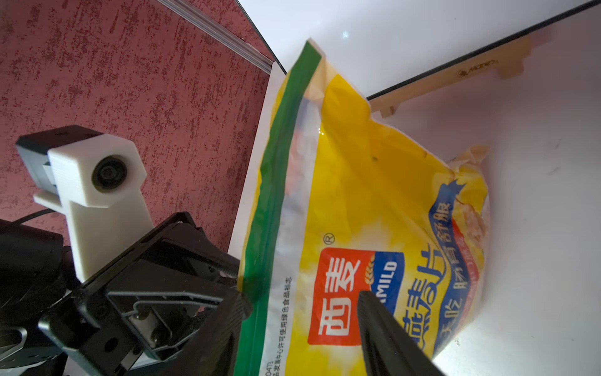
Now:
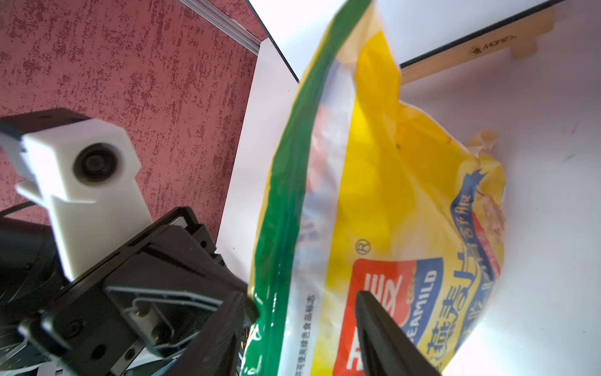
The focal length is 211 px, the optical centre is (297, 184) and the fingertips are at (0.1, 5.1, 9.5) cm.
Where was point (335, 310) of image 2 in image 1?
[307, 286]
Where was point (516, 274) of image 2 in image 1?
[505, 281]
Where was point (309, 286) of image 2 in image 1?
[286, 269]
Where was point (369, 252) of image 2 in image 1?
[333, 242]
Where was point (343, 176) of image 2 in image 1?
[312, 184]
